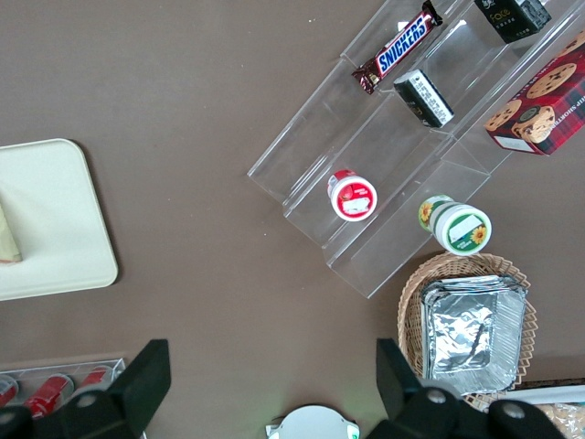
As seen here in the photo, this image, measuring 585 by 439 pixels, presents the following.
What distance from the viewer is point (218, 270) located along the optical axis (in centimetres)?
64.1

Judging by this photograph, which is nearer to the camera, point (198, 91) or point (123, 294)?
point (198, 91)

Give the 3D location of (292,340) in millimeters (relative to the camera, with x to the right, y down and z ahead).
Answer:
(-10, 234, 684)

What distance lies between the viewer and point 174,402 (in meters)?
0.715

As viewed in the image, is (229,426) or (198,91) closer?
(198,91)

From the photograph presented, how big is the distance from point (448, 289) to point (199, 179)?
0.445 meters

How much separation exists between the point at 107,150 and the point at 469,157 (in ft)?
1.826

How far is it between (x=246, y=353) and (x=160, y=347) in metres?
0.600

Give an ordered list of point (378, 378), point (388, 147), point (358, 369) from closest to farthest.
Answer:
point (378, 378), point (388, 147), point (358, 369)

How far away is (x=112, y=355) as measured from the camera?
681 mm

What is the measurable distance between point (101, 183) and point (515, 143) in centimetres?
59.7

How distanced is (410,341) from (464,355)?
0.289ft

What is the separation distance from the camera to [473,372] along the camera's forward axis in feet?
2.069

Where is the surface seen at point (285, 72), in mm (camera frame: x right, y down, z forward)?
(-19, -219, 553)

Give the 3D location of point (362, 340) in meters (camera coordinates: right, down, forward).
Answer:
(0.122, 0.236, 0.692)

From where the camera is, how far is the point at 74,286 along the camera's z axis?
2.080 feet

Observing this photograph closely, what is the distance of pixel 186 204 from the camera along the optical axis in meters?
0.605

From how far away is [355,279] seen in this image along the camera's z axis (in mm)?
578

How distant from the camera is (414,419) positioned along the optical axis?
0.093m

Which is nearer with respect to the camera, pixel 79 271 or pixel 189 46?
pixel 189 46

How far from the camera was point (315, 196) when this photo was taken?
1.934 feet

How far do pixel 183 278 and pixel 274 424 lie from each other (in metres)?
0.356

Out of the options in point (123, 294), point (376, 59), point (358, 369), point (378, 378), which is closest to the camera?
point (378, 378)
